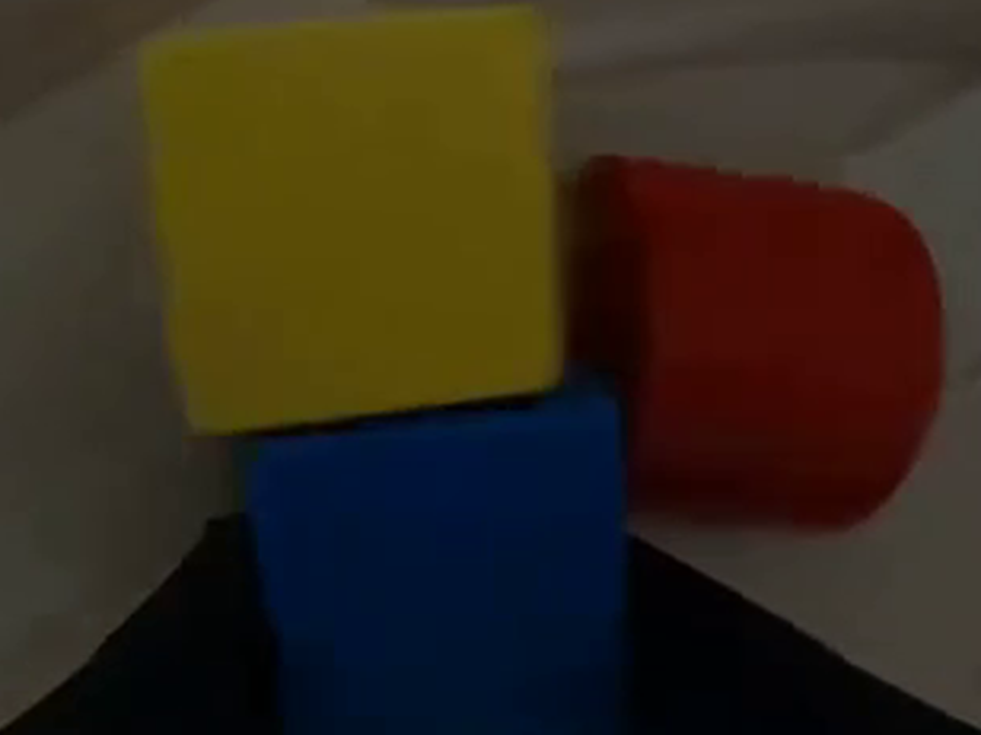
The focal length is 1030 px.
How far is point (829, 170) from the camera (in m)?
0.113
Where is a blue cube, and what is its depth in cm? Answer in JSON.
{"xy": [437, 580], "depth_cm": 8.1}
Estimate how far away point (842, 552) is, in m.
0.123
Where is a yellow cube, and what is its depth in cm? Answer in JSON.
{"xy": [351, 214], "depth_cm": 7.5}
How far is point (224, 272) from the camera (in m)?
0.075
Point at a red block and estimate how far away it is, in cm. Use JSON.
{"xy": [766, 345], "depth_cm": 8.8}
